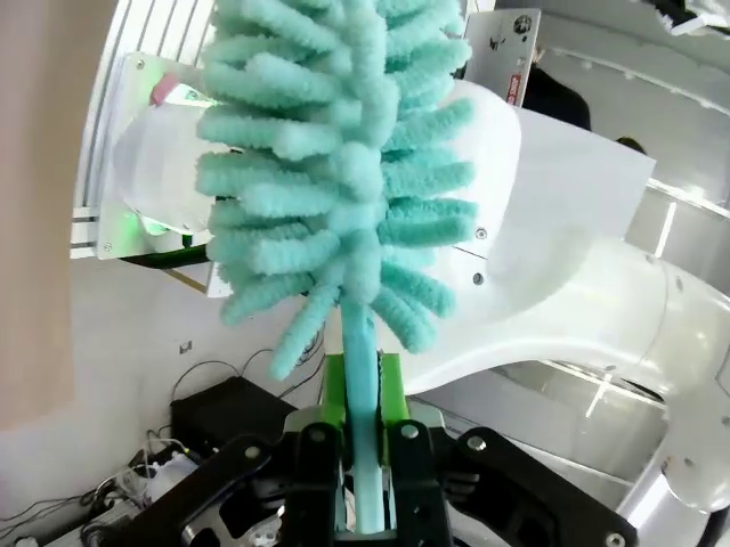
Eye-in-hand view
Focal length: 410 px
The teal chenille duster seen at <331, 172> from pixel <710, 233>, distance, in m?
2.753 meters.
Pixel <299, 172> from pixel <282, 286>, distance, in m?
0.030 meters.
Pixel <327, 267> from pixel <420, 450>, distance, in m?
0.053 meters.
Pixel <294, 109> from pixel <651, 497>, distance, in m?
3.389 meters.
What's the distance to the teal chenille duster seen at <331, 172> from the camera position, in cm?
9.5 centimeters.
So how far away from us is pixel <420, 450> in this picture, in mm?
101 millimeters.
